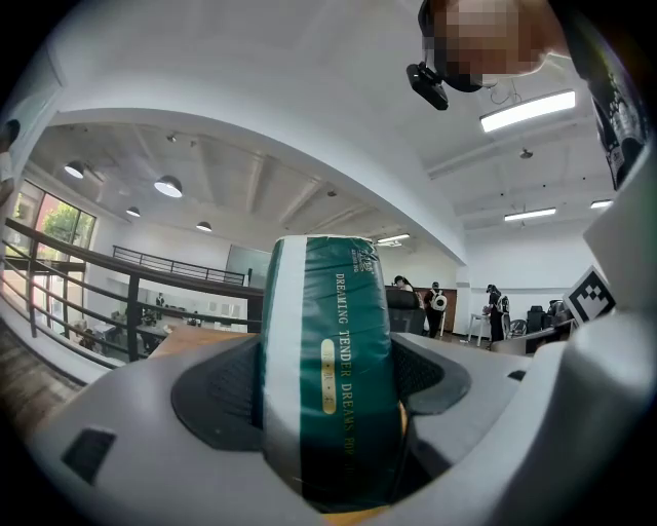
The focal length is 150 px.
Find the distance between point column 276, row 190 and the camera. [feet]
14.1
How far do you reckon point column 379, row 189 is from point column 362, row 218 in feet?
10.8
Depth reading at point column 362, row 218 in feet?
15.8
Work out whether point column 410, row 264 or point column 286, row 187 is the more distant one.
point column 410, row 264
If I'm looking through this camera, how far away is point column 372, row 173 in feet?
5.2
